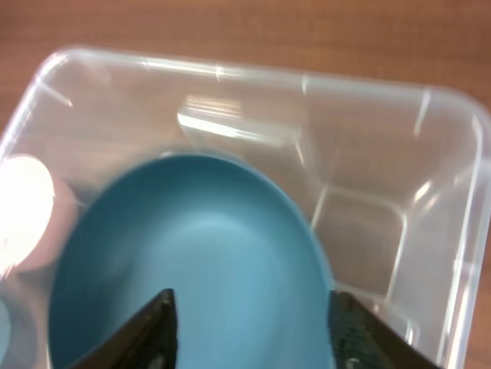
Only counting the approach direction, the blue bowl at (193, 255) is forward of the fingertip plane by 5.7 in.
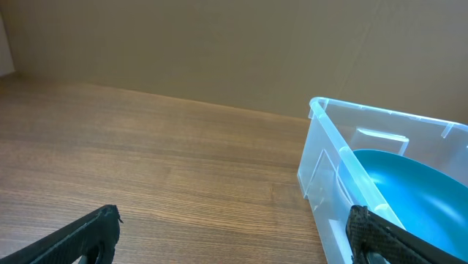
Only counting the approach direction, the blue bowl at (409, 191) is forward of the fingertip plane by 8.6 in.
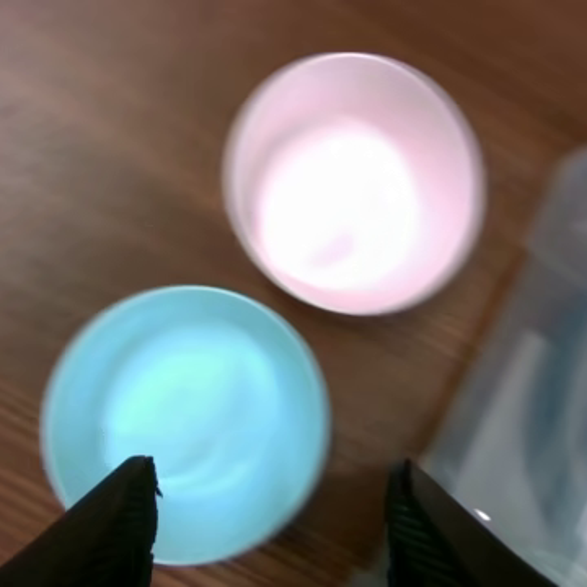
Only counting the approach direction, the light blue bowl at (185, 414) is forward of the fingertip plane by 5.6 in.
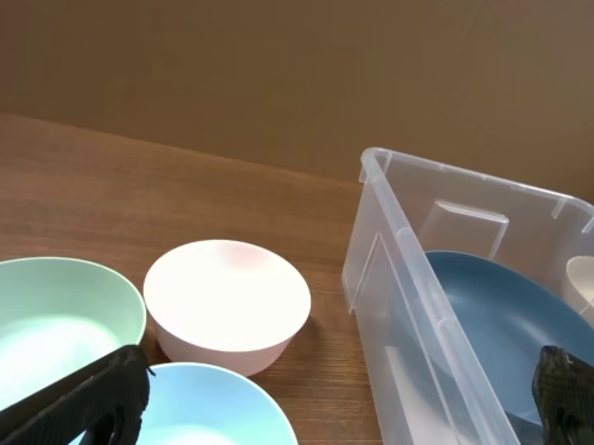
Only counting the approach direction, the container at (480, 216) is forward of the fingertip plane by 12.5 in.
